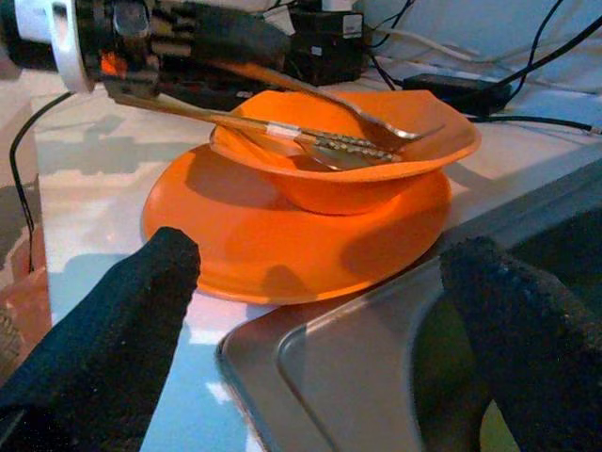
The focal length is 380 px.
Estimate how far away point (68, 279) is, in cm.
23.4
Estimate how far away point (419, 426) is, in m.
0.156
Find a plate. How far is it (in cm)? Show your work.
Pixel: (270, 251)
Opposite edges: (143, 214), (430, 246)
Size in pixels = sqrt((430 - 143)^2 + (246 - 214)^2) = 289 px
Physical size: about 19.3 cm
Depth = focal length * physical size / size in pixels = 380 * 19.3 / 289 = 25.4 cm
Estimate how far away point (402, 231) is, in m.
0.251
